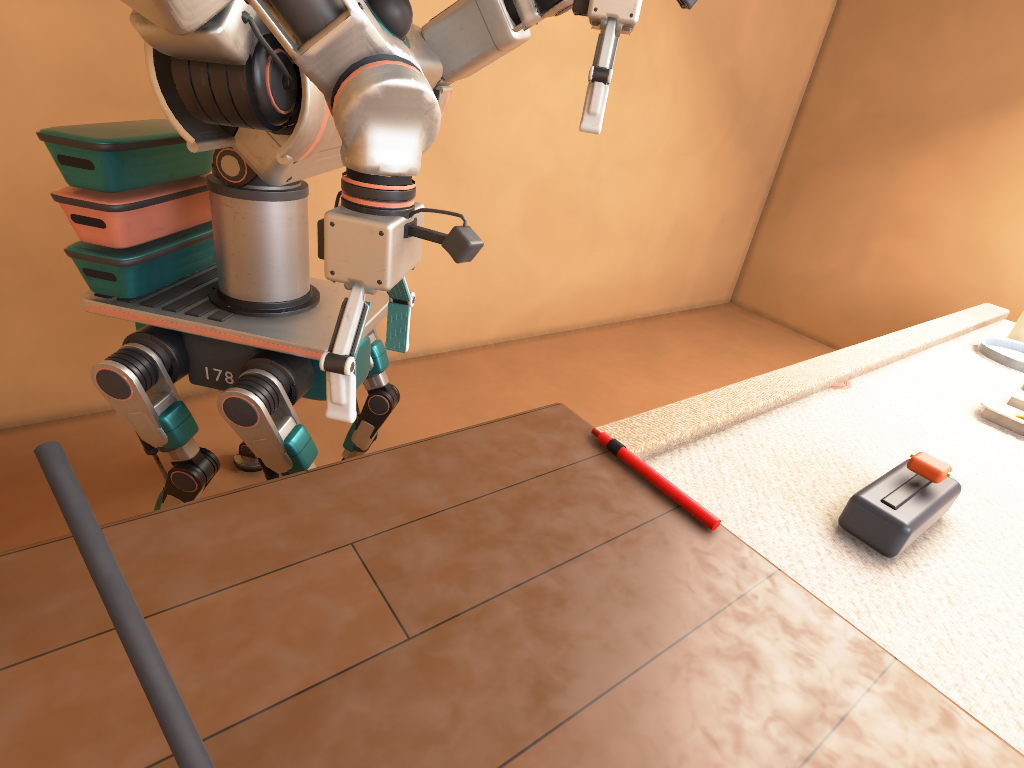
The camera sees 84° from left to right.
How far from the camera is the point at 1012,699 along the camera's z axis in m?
0.67

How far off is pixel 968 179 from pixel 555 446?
2580mm

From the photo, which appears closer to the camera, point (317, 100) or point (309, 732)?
point (309, 732)

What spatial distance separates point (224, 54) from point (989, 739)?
3.266 feet

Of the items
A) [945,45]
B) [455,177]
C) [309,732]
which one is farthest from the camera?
[945,45]

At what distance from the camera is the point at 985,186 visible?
2339 mm

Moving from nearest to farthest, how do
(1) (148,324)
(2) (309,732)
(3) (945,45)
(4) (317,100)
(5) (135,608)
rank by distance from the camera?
1. (5) (135,608)
2. (2) (309,732)
3. (4) (317,100)
4. (1) (148,324)
5. (3) (945,45)

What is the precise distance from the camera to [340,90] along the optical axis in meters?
0.43

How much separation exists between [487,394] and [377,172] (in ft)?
5.10

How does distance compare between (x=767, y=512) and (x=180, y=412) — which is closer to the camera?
(x=767, y=512)

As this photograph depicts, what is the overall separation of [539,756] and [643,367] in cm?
203.3

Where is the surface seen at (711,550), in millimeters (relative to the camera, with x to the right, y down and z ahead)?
(252, 210, 714)

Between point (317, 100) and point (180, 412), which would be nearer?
point (317, 100)

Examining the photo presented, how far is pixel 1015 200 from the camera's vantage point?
7.459 ft

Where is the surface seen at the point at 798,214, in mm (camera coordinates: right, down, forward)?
(1499, -887, 2956)

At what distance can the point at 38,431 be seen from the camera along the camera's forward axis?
4.873ft

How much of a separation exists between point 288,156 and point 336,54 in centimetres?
26.9

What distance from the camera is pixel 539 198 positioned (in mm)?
2156

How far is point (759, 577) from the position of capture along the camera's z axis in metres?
0.69

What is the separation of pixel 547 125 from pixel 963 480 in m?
1.63

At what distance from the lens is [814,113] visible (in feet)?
9.21

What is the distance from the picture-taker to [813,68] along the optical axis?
9.097 feet

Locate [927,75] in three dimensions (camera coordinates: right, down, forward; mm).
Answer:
(1783, -1324, 2424)
